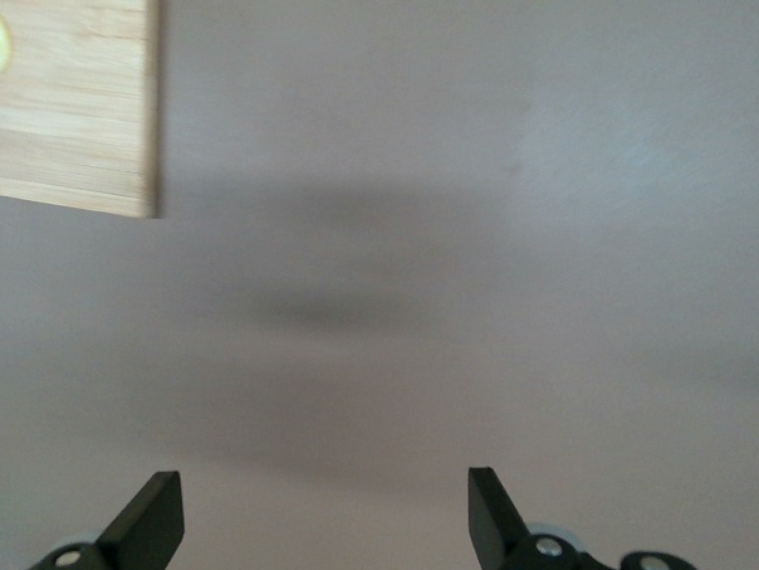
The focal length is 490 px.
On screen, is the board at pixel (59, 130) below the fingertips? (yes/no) No.
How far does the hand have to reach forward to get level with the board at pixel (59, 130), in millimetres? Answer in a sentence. Only counting the approach direction, the board at pixel (59, 130) is forward of the fingertip plane by 305 mm.
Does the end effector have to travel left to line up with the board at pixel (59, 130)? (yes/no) yes
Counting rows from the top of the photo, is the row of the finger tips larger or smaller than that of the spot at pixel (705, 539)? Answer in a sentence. The row number is smaller for the finger tips.
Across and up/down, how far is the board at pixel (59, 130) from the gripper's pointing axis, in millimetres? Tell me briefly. Shift 262 mm to the left and 181 mm up.
